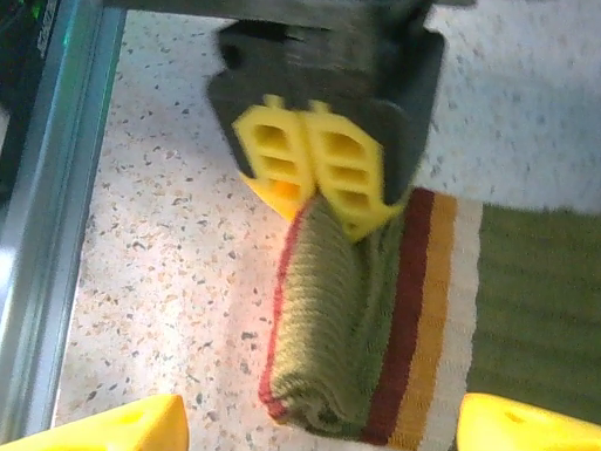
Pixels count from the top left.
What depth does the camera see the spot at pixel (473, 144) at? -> 7.4 in
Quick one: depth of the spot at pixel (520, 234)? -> 6.5 in
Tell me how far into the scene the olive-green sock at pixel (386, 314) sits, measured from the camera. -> 6.1 in
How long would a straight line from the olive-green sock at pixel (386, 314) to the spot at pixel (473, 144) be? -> 3.3 in
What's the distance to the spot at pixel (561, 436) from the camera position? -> 2.7 in
